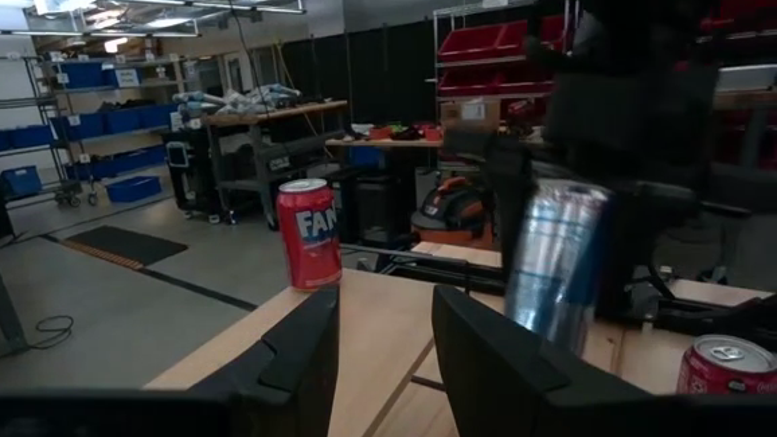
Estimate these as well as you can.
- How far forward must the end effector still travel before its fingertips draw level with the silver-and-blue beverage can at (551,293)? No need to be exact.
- 5 in more.
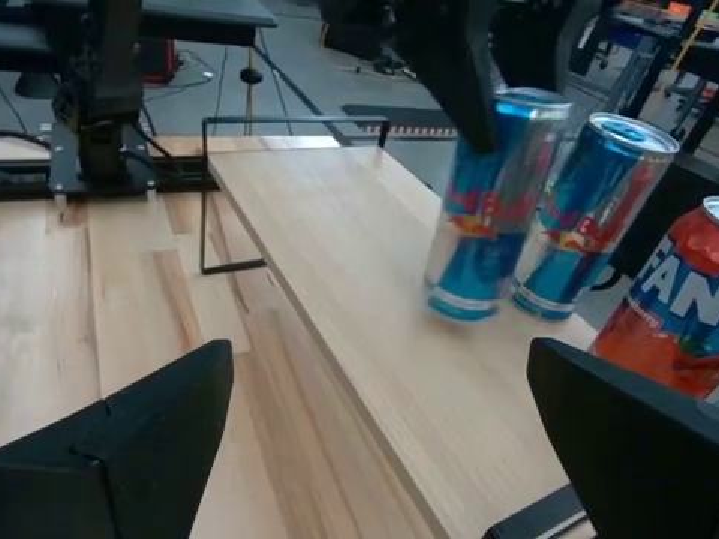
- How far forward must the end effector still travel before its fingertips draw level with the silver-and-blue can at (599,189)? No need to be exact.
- 8 in more.
